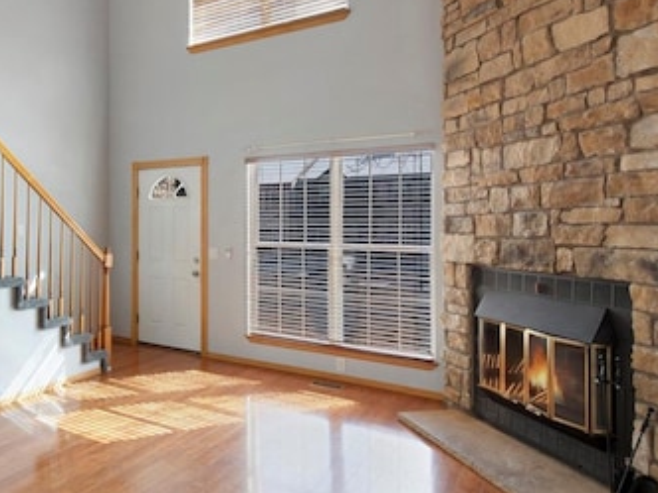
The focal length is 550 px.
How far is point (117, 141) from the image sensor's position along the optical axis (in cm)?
609

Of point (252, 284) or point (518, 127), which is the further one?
point (252, 284)

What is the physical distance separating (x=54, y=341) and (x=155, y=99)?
290cm

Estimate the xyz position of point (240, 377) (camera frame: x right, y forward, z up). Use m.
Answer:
(-0.85, 5.09, -1.21)

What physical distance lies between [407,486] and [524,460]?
77cm

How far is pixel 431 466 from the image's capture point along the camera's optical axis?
138 inches

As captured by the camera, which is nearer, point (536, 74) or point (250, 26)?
point (536, 74)

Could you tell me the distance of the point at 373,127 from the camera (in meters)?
4.85

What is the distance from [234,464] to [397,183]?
268 centimetres

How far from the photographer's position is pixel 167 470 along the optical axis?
3.13 meters

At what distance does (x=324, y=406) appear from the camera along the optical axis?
443 centimetres

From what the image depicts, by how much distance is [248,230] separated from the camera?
547cm

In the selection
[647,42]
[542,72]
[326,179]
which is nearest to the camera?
[647,42]

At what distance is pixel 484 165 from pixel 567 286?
3.19ft

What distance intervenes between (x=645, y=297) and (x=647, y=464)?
0.80 metres

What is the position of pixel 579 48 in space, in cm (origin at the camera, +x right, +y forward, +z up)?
(132, 329, 109)

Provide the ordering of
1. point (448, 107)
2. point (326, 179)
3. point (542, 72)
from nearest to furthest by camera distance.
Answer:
1. point (542, 72)
2. point (448, 107)
3. point (326, 179)

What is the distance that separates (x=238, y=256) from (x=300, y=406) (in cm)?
175

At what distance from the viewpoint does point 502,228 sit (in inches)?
153

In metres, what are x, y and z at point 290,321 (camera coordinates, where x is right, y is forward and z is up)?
(-0.41, 5.39, -0.72)

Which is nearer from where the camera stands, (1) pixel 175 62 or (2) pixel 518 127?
(2) pixel 518 127

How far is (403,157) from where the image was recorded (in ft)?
15.9

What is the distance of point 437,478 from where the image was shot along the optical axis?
3.35m
